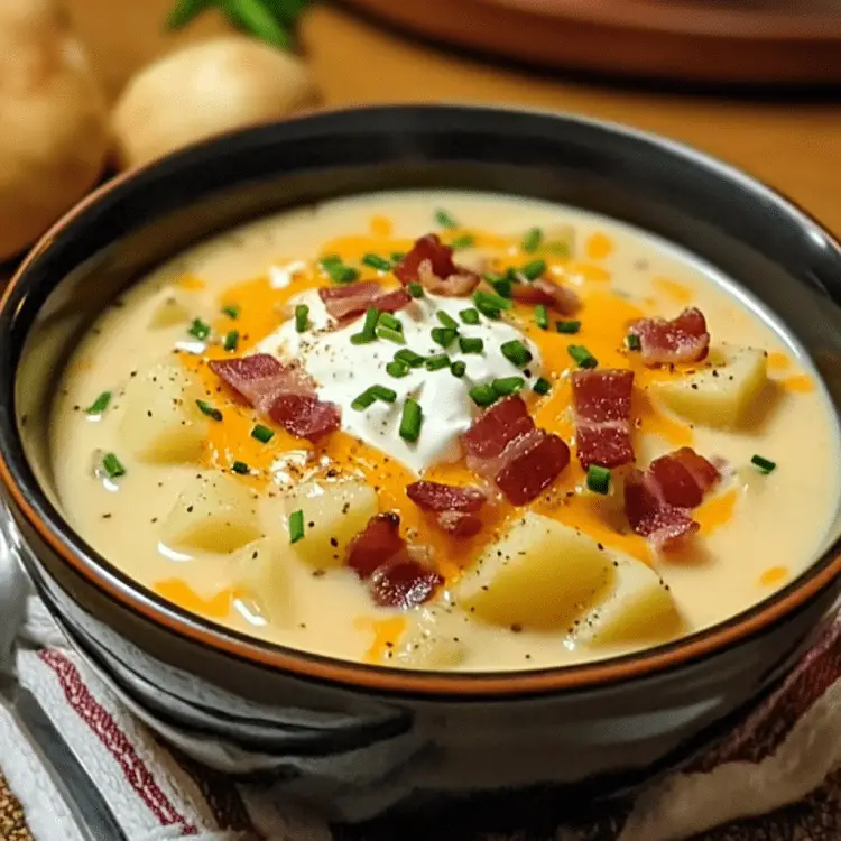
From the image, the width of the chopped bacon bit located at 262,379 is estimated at 1.2 cm.
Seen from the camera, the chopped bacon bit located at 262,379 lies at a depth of 39.6 cm.
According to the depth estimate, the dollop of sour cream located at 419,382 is 38.9 cm from the camera.
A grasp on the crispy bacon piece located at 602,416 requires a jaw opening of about 1.1 cm.
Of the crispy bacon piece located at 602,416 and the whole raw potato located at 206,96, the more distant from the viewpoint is the whole raw potato.
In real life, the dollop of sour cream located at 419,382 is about 5.8 cm long.
